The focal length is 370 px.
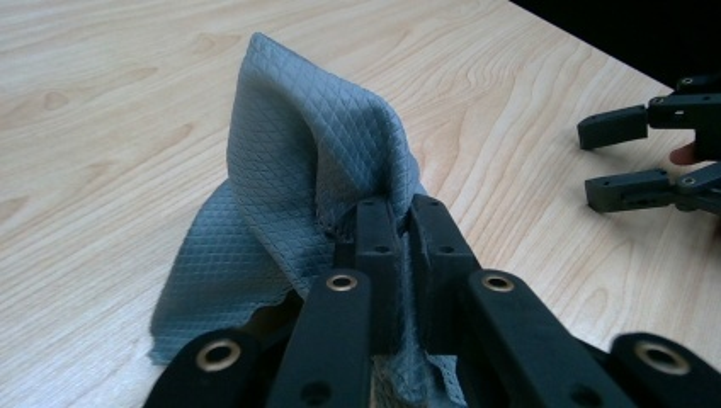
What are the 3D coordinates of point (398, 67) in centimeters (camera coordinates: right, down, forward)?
(3.1, -10.7, 28.7)

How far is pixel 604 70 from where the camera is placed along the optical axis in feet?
1.153

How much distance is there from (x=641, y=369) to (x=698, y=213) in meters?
0.274

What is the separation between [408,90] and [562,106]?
13.2 centimetres

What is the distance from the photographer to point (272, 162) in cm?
10.1

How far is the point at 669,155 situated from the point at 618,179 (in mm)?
121

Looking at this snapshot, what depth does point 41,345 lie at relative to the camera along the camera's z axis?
0.135 m

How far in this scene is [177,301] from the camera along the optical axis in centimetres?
12.8

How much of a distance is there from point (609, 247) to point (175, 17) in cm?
33.4

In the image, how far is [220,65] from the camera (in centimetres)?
24.8

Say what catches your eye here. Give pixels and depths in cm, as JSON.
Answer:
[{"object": "cloth", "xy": [296, 179], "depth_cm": 10.7}]

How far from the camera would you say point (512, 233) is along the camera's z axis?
20.8 centimetres

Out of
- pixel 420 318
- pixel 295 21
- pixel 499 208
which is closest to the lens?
pixel 420 318

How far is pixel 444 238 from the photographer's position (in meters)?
0.084

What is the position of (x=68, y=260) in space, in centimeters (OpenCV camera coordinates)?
(-12.3, 2.4, 15.4)

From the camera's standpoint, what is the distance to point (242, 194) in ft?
0.352

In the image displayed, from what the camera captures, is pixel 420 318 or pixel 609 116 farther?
pixel 609 116

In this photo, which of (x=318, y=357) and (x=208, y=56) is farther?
(x=208, y=56)
